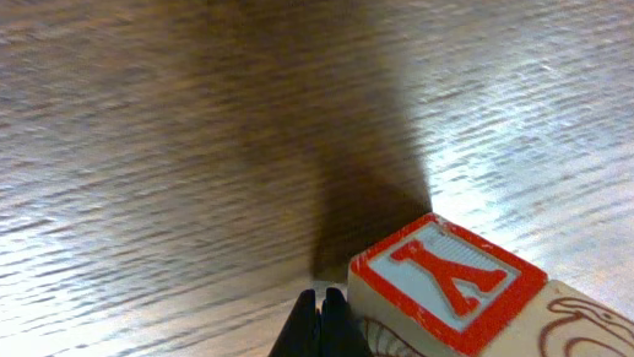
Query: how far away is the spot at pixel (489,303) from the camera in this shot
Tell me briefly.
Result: About 7.9 cm from the camera.
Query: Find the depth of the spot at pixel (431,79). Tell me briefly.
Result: 8.1 cm.
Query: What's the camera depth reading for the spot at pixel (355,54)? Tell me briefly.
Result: Approximately 7.5 cm.
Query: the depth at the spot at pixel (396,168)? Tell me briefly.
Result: Maybe 9.0 cm.
